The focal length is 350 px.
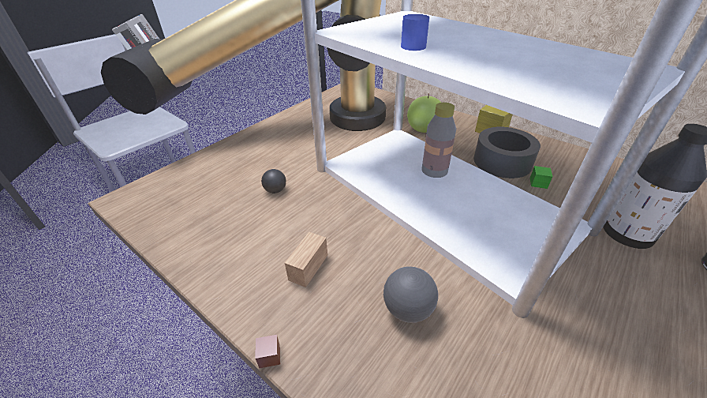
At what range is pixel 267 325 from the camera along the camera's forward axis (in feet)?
1.376

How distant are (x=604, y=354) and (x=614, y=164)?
0.437 meters

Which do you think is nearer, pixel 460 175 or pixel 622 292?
pixel 622 292

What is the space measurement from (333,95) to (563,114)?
720mm

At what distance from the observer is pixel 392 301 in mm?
392

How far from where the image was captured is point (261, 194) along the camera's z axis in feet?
2.020

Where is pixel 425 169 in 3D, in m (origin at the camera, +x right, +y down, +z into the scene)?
(0.130, -0.053, 0.626)

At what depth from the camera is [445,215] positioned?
0.546 meters

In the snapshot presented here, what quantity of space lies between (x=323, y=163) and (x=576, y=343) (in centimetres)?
46.7

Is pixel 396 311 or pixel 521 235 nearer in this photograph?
pixel 396 311

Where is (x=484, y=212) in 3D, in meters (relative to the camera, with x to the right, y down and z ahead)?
(0.209, 0.021, 0.552)

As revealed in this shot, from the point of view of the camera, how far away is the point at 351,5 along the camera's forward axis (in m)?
0.652

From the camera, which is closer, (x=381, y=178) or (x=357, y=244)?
(x=357, y=244)

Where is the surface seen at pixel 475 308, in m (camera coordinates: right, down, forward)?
(0.153, 0.137, 0.434)

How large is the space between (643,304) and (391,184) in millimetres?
380

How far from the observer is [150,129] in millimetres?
1795

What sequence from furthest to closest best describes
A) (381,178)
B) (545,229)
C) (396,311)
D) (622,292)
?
(381,178) > (545,229) > (622,292) > (396,311)

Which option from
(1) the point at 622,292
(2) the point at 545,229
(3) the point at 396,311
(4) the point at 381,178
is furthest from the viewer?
(4) the point at 381,178

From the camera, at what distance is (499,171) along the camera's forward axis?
0.640m

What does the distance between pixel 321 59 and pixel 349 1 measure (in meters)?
2.120

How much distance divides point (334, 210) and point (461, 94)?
0.956 feet

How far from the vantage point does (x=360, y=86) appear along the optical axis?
29.51 inches

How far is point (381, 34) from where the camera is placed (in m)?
0.499
